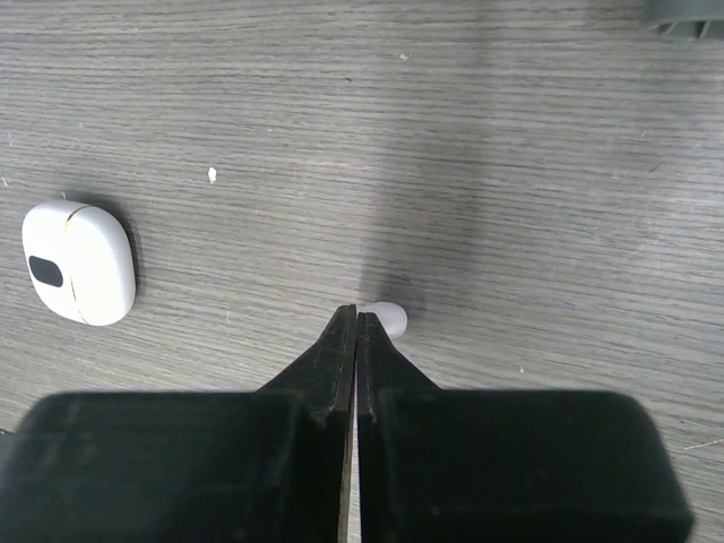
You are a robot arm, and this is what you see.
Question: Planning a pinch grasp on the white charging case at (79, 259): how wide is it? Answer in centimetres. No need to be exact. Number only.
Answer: 4

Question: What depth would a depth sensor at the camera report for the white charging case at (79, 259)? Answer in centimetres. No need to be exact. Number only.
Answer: 17

